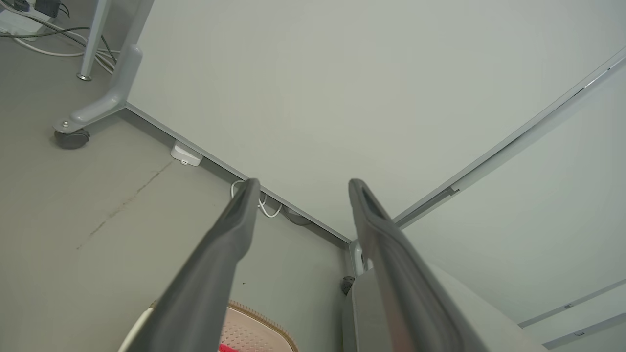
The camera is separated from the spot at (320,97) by 26.1 in.
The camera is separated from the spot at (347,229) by 37.0 in.
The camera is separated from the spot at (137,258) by 20.2 in.
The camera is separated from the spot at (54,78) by 26.1 in.
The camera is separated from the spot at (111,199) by 21.9 in.
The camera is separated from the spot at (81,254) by 17.7 in.
